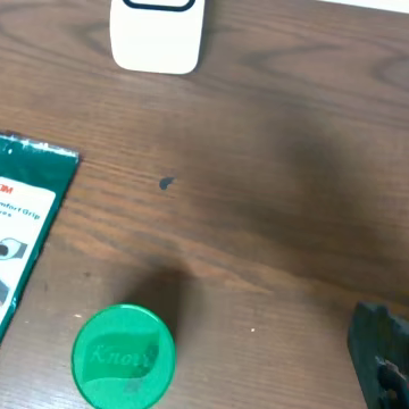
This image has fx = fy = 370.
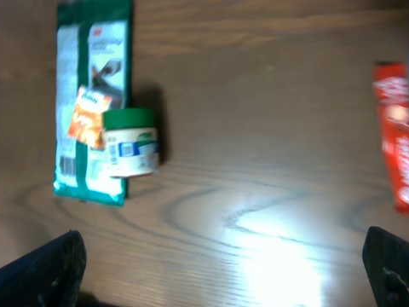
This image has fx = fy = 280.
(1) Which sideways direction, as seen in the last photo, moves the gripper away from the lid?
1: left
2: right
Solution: 2
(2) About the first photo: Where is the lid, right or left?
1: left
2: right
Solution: 1
